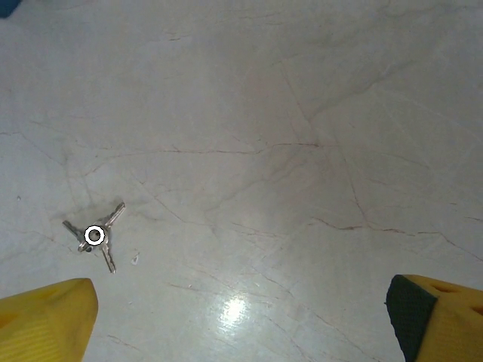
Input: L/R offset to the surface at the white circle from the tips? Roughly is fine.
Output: Left 12 centimeters.
